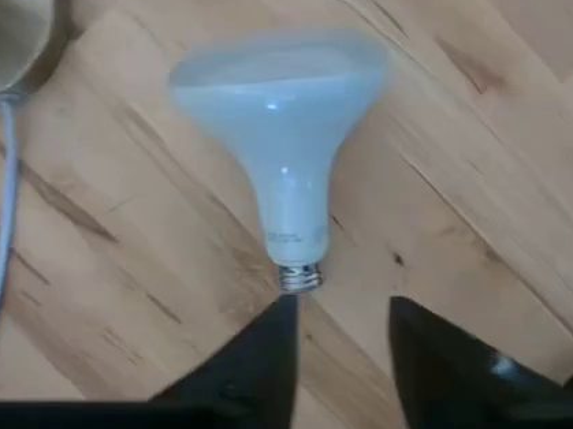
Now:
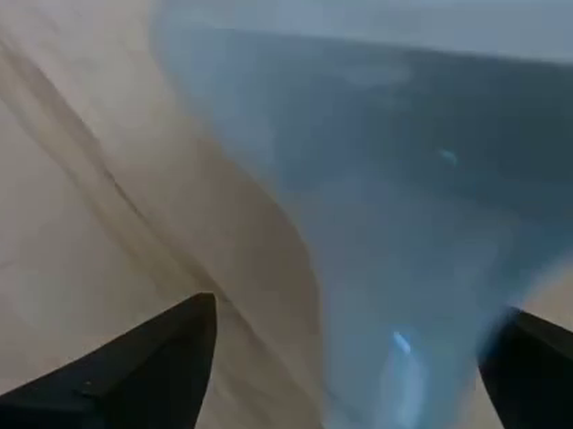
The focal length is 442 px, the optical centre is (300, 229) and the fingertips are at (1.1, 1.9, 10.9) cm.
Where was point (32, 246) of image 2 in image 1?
[139, 190]
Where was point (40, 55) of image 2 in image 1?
[135, 104]
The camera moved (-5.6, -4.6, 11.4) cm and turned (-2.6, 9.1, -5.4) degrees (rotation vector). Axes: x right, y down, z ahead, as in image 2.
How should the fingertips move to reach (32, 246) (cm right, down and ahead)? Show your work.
Same point in image 1: (139, 190)
Lens distortion: small
Corrected for the turn = (139, 190) rotated by (2.6, -9.1, 5.4) degrees = (59, 146)
Disparity in y = 146 - 246 = -100 px
Pixels from centre = 146 - 229 = -83 px
Depth = (focal length * move down - pixels from centre * move ahead) / disparity = (442 * (-4.6) - (-83) * 11.4) / (-100) = (-2033.2 - (-946.2)) / (-100) = -1087 / (-100) = 10.9 cm
Right of the camera = (x - centre x) * depth / focal length = (32 - 300) * 10.9 / 442 = -6.6 cm
Down from the camera = (y - centre y) * depth / focal length = (246 - 229) * 10.9 / 442 = 0.4 cm
From the fingertips = (right, down, depth) - fingertips = (-6.6, 0.4, 10.9) - (1.1, 1.9, 10.9) = (-7.7, -1.5, 0.0) cm
Would closing now pinch that exact spot? no
